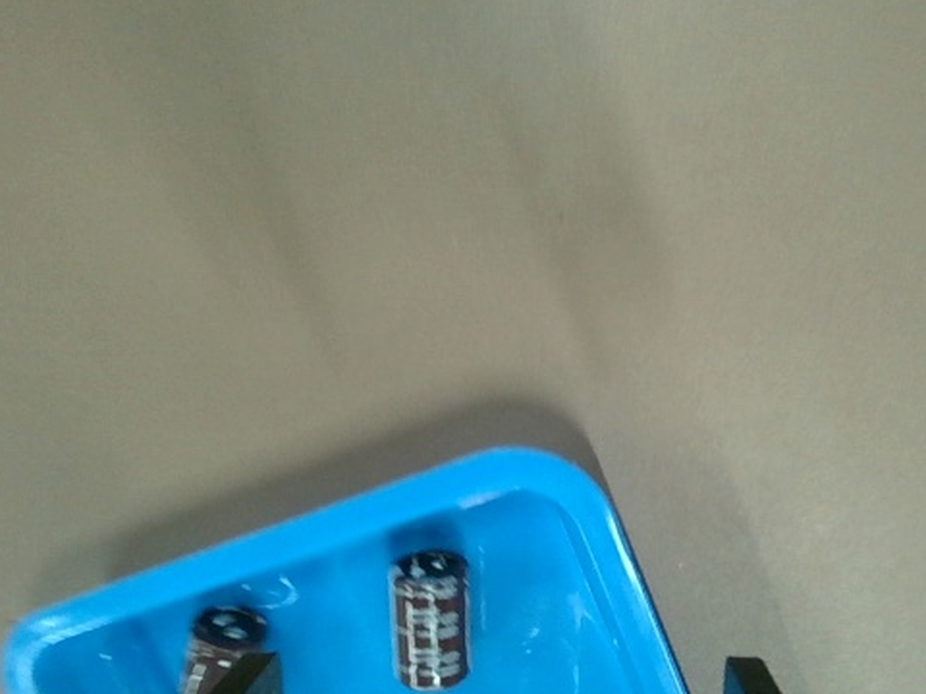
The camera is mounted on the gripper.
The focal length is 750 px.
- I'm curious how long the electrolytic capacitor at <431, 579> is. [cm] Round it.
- I'd put the electrolytic capacitor at <431, 579> at 5 centimetres.
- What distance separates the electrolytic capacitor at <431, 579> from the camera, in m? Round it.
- About 0.27 metres from the camera.
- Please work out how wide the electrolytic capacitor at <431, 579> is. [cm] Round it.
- 3 centimetres wide.
